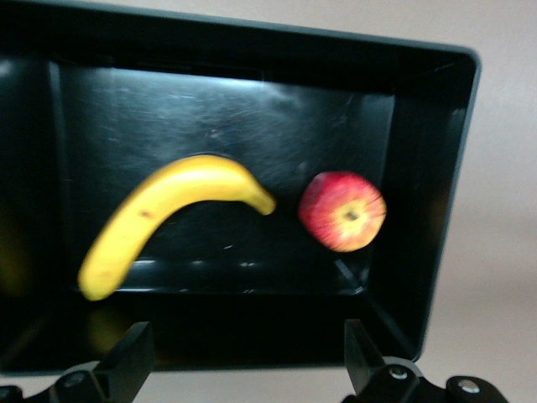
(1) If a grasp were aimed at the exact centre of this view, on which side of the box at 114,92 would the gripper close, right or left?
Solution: Right.
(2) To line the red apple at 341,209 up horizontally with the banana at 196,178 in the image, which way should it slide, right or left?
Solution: Left.
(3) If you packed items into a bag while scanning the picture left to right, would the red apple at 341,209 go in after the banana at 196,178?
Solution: Yes.
